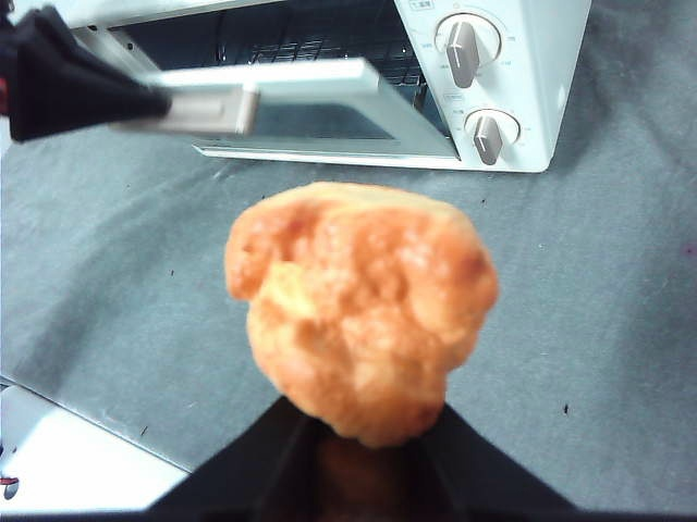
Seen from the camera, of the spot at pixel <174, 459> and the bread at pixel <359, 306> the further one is the spot at pixel <174, 459>.
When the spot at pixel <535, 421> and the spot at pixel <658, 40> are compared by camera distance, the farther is the spot at pixel <658, 40>.
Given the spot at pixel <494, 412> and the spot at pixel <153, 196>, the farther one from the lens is the spot at pixel <153, 196>.
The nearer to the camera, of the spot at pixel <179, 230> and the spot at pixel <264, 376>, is the spot at pixel <264, 376>.
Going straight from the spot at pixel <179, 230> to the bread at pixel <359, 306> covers 501 millimeters.
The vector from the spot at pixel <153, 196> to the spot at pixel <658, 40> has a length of 532 millimeters.
